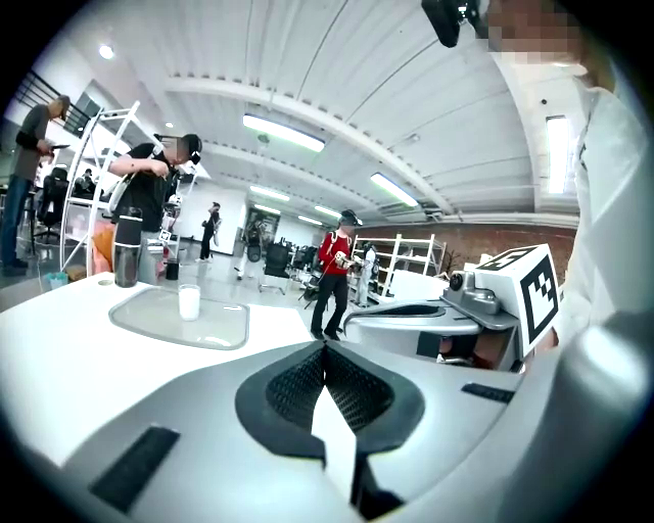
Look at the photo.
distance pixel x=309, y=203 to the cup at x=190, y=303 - 16.6ft
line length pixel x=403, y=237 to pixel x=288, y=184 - 12.8ft
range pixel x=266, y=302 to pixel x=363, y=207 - 12.9ft
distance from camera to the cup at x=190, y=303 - 1.0ft
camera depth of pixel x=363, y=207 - 15.4ft
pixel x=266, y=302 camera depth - 8.3ft
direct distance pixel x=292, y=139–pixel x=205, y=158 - 10.6ft
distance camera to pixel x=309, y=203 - 16.1ft
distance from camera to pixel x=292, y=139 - 6.2ft
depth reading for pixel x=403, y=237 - 14.4ft
